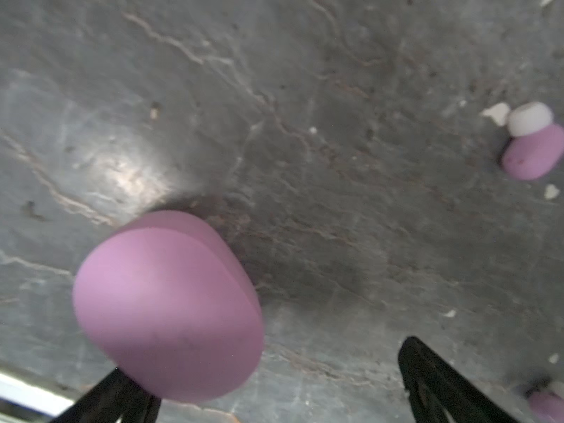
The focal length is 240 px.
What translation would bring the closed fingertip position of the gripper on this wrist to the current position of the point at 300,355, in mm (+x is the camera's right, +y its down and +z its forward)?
(8, 13, 17)

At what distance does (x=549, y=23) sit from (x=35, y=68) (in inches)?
6.84

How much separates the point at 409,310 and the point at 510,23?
4.58 inches

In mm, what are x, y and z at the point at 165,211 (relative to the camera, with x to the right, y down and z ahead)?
(-37, 0, 77)

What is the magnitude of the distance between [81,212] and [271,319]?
7.9cm

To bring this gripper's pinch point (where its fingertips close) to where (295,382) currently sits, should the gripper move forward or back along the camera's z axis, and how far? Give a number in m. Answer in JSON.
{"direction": "forward", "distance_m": 0.021}

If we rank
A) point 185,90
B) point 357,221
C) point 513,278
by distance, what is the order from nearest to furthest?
point 185,90, point 357,221, point 513,278

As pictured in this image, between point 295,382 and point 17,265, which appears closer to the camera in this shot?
point 17,265

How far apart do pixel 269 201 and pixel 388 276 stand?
65 mm

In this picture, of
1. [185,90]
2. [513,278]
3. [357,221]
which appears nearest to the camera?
[185,90]

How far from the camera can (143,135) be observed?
76mm

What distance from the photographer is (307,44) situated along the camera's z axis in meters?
0.08

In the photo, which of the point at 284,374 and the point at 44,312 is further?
the point at 284,374

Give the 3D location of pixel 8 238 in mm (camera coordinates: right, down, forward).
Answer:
(-88, 8, 78)

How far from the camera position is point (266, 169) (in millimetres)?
85

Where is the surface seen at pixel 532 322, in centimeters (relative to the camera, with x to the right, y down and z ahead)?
(14.5, 6.0, 13.3)

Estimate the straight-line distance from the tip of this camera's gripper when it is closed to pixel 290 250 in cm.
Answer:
3.6

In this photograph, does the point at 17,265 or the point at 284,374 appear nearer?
the point at 17,265

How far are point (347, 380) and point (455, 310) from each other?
6.6 cm

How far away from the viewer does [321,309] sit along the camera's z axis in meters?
0.11

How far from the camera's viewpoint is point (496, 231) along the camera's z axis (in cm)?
11.1

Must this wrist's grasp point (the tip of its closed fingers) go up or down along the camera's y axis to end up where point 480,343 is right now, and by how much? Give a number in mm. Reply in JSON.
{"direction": "down", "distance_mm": 19}

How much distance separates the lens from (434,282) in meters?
0.11

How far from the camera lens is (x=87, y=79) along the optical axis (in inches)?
2.77

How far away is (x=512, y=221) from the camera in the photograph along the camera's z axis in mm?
111

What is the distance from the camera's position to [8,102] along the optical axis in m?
0.07

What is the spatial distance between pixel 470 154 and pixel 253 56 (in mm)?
94
